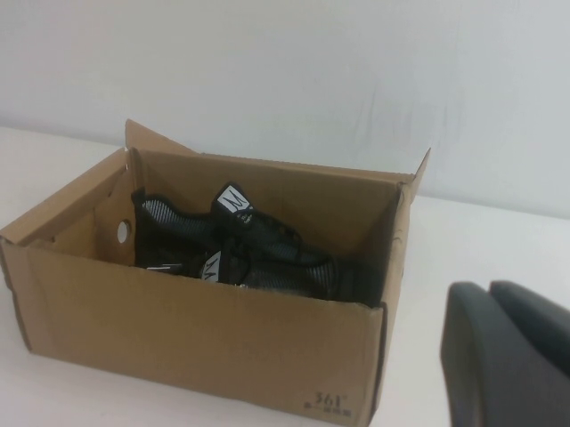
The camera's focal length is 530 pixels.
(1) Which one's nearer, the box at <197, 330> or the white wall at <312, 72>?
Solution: box
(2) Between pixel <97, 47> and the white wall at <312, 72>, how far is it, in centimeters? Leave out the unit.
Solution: 37.0
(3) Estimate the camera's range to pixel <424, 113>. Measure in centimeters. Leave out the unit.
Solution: 75.3
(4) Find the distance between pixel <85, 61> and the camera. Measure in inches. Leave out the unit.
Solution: 35.9
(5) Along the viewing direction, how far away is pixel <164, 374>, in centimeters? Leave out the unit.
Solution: 47.2
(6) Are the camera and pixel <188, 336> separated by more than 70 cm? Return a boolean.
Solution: false
